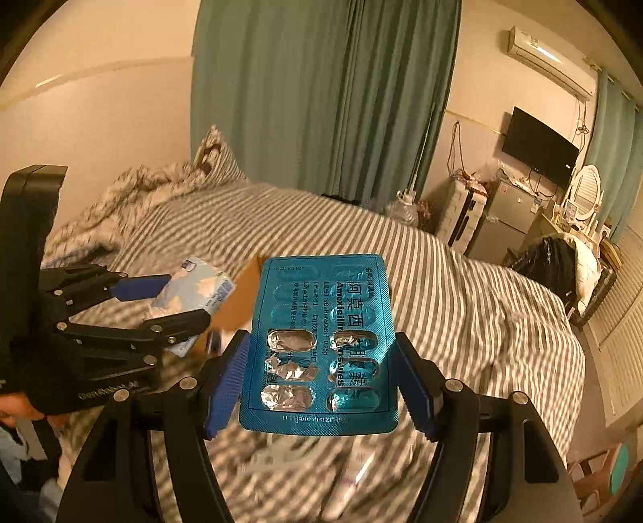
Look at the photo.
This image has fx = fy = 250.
Input: What's the range from the camera to pixel (241,96) in centimetres? Use a full sentence.
Output: In camera coordinates, pixel (241,96) has a depth of 96.6 cm.
Input: distance from camera to pixel (306,462) in centimetres? Use a full sentence.
Output: Relative to the camera, pixel (306,462) sits at a depth of 24.2 cm.
Input: please estimate depth for pixel (173,101)
Report lengths in centimetres. Use a full sentence.
Output: The estimated depth of pixel (173,101) from the camera is 62.0 cm.
Input: Estimate the camera's range to pixel (427,117). Report lengths in centimetres. Use a full sentence.
Output: The distance from the camera to pixel (427,117) is 173.2 cm.
Input: Need the camera-distance difference: pixel (412,155) minus pixel (195,243). Report lengths in centimetres. Use a full sentence.
Output: Pixel (412,155) is more remote from the camera than pixel (195,243) by 143.2 cm.
